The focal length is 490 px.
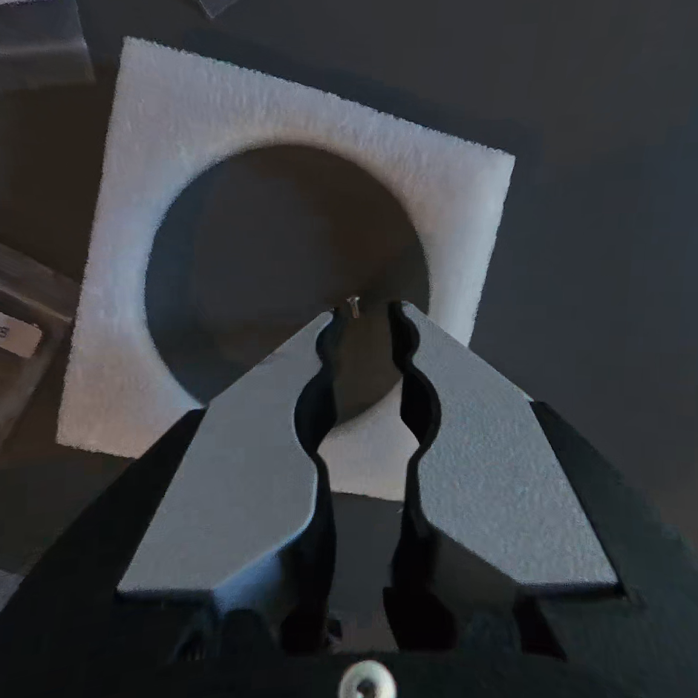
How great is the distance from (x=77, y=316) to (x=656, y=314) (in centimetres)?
19.7

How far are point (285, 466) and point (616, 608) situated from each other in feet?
0.17

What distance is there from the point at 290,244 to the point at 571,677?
0.449 feet

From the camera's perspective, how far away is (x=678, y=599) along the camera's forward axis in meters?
0.06

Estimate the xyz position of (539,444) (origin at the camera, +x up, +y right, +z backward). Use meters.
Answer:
(-0.017, 0.034, -0.084)

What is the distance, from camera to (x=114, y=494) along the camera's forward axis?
0.08 m

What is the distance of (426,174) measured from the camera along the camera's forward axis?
0.15m

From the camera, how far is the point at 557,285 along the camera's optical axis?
0.563ft

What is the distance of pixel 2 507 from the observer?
0.16m

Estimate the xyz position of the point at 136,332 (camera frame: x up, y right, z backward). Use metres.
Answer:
(0.005, -0.062, -0.147)

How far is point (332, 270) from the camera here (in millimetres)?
163

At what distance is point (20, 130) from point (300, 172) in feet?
0.27

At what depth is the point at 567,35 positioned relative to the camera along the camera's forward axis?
0.16 meters

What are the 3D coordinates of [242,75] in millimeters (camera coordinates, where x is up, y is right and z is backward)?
(77, -29, -140)

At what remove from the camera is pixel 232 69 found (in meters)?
0.14

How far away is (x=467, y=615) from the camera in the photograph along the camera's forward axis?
0.07 metres
